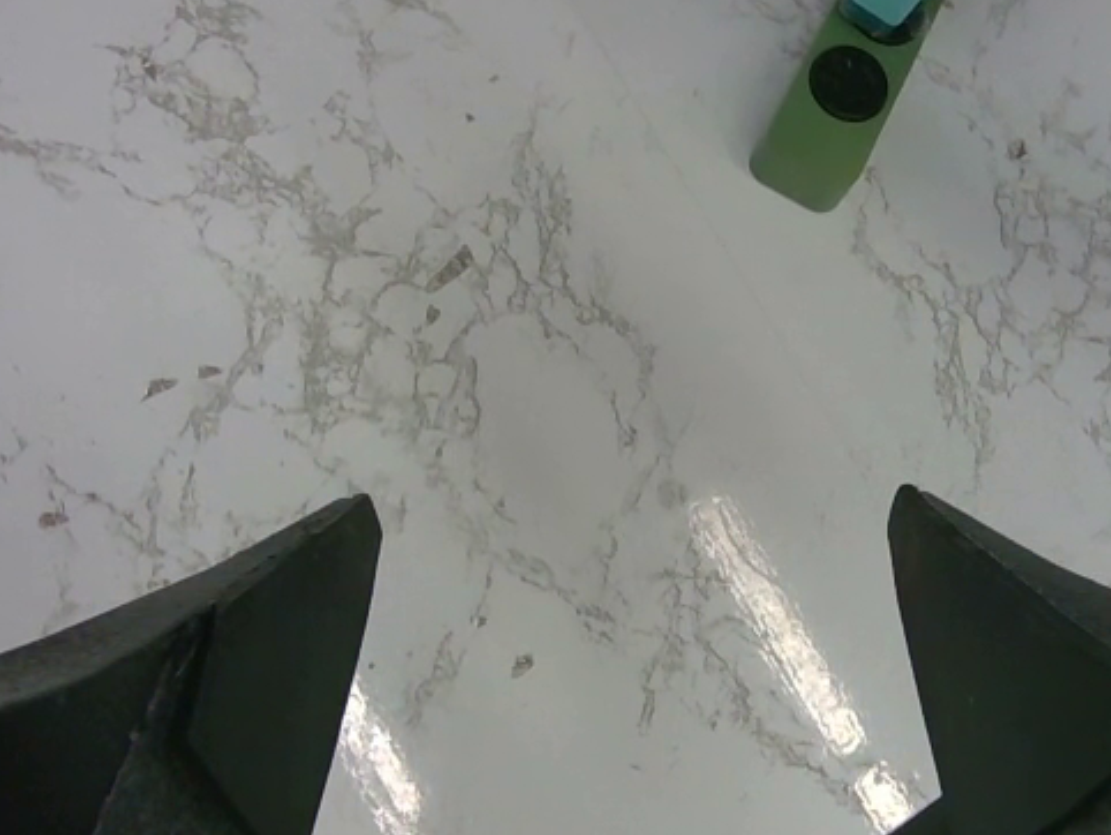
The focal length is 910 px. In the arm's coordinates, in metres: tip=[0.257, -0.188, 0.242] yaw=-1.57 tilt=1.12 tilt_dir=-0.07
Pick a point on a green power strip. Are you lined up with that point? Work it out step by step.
Green power strip: pixel (814, 148)
Going straight down, the gripper lands at: (556, 581)
Offset right in the picture ≈ 0.106 m
Offset up in the picture ≈ 0.184 m
Picture right, in the arm's axes = (cos(yaw), sin(yaw)) = (cos(-1.57), sin(-1.57)) = (0.001, -1.000)
Picture up, in the arm's axes = (-sin(yaw), cos(yaw)) = (1.000, 0.001)
Move = offset right × picture right + offset up × picture up = 0.106 × (0.001, -1.000) + 0.184 × (1.000, 0.001) = (0.184, -0.106) m
Target = tip + move = (0.257, -0.188) + (0.184, -0.106) = (0.441, -0.294) m
Distance to move = √(0.184² + (-0.106)²) = 0.212 m
Lined up (within 0.02 m)? 0.212 ≥ 0.02, so no
